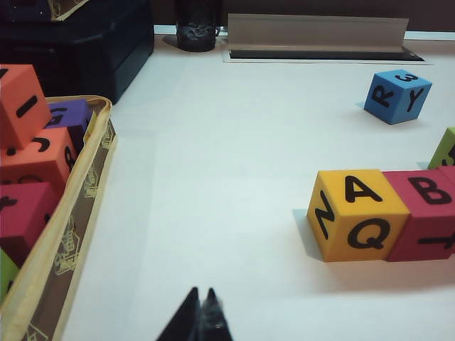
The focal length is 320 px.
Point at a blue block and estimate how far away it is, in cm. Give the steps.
Pixel: (397, 95)
Opposite edges: (370, 85), (421, 108)
Span in the image = sqrt((421 - 370)**2 + (108 - 85)**2) = 56 px
Actual span ~ 7.2 cm
Distance from the camera = focal length * actual span / span in the image = 320 * 7.2 / 56 = 41.1 cm
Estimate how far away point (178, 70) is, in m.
0.539
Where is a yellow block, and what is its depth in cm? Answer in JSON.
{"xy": [359, 214], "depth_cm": 21.9}
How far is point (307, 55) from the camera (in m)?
0.621
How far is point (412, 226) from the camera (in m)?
0.226
